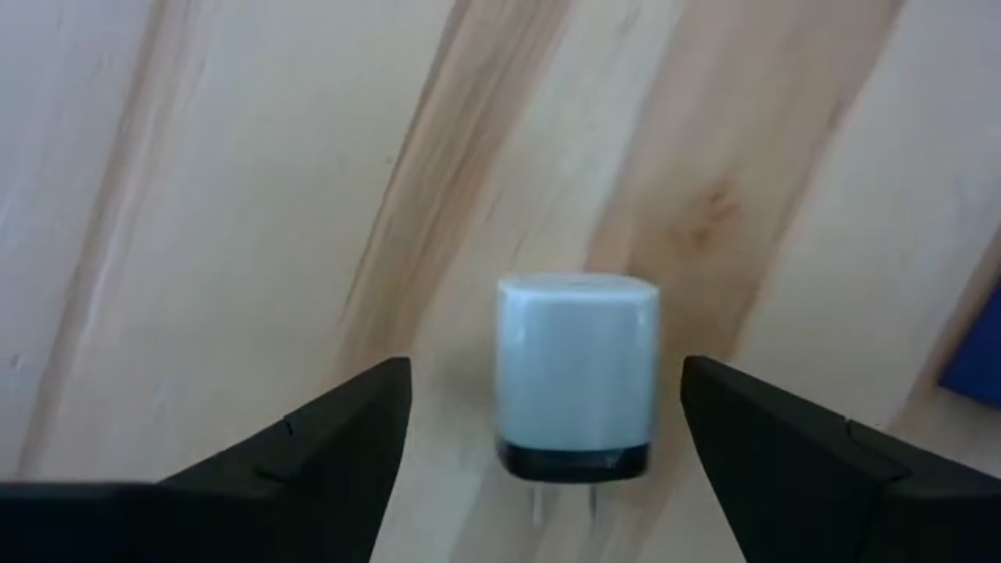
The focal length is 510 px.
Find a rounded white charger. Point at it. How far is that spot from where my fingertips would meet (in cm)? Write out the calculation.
Where the fingertips would meet: at (552, 374), depth ~ 11.0 cm
Rounded white charger: at (574, 376), depth ~ 8.4 cm
Ahead = object depth - fingertip depth = 8.4 - 11.0 = -2.6 cm
Right of the fingertips ~ 0.1 cm
Down from the fingertips ~ -0.4 cm
Straight-line distance = sqrt(ahead**2 + right**2 + down**2) = sqrt((-2.6)**2 + 0.1**2 + (-0.4)**2) = 2.6 cm
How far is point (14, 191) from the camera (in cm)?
10.4
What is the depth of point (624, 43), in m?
0.105
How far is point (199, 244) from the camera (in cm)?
10.7
